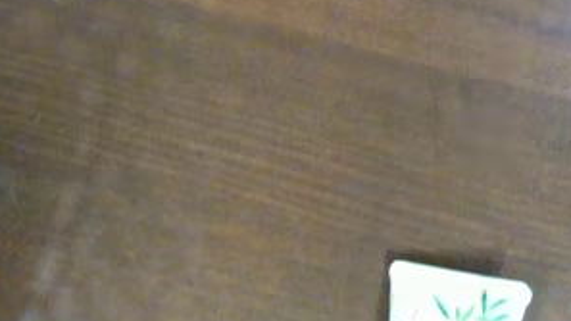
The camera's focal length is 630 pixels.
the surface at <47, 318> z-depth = 36 cm
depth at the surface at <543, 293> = 35 cm
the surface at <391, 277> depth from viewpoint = 35 cm
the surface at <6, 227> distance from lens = 37 cm
